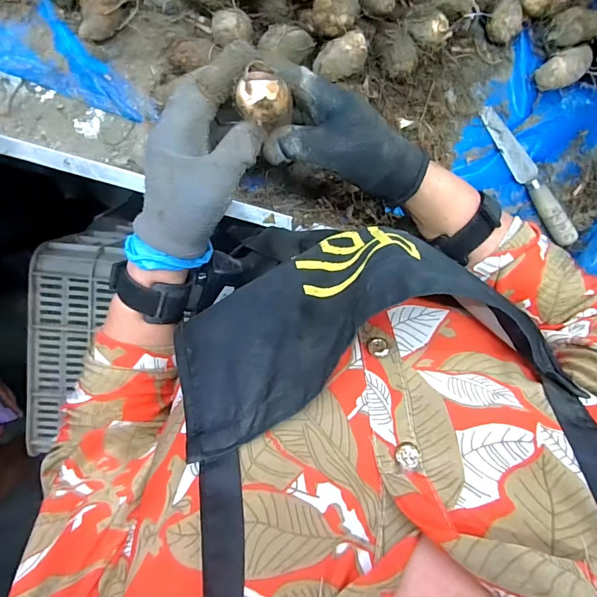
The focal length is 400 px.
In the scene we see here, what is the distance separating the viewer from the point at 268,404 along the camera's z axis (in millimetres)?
224

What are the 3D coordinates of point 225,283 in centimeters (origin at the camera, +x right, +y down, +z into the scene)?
(-6.2, -1.6, 35.0)

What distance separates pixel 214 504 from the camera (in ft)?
0.642

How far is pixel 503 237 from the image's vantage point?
0.307 metres

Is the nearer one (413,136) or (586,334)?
(586,334)

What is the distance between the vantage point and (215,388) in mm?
238

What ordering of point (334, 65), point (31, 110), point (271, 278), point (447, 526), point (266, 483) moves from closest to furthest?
point (447, 526), point (266, 483), point (271, 278), point (334, 65), point (31, 110)

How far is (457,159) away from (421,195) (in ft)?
0.731

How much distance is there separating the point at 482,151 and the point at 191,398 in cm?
44.7

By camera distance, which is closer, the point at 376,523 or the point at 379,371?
the point at 376,523

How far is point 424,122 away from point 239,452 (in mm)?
413

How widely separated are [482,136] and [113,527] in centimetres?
51.9

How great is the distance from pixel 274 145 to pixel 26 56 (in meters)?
0.349

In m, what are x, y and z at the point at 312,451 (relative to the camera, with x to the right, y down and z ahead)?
(0.008, 0.074, 0.210)

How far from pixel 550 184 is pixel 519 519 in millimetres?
467

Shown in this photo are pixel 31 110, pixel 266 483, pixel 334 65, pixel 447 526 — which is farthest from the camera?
pixel 31 110

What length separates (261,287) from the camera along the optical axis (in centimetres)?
27.5

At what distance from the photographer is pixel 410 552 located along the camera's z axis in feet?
0.570

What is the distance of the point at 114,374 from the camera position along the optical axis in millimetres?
322

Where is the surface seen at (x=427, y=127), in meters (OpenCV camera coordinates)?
(0.154, -0.205, 0.452)

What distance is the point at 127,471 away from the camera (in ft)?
0.953

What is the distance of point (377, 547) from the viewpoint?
0.180m
